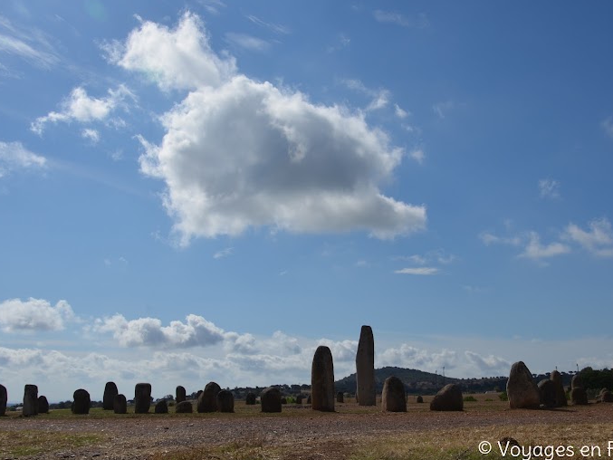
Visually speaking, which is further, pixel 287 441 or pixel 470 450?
pixel 287 441

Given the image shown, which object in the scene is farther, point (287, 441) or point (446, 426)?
point (446, 426)

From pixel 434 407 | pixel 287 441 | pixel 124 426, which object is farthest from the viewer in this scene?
pixel 434 407

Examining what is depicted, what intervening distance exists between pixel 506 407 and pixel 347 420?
11.8 metres

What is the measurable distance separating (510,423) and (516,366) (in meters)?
12.0

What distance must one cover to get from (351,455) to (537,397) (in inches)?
784

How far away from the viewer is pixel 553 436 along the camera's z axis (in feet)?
44.4

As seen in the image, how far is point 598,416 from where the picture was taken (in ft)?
71.2

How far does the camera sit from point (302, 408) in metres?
33.7

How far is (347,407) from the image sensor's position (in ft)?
111

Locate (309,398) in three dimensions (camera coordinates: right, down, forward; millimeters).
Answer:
(206, 12266, 45787)

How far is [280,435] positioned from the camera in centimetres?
1679

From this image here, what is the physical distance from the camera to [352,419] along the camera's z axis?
2304 cm

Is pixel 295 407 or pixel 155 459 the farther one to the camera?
pixel 295 407

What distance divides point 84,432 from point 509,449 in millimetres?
13822

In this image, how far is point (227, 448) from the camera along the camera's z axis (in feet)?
44.5

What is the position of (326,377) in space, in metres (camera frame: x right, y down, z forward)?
(0.97, 7.13, 30.54)

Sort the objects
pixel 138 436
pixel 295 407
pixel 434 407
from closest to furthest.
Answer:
pixel 138 436
pixel 434 407
pixel 295 407

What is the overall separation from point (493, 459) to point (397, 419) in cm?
1221

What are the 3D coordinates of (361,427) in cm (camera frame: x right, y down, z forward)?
(168, 600, 1909)

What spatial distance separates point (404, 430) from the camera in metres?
17.7

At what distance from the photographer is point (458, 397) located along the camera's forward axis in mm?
29195

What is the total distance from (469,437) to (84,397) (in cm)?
2553
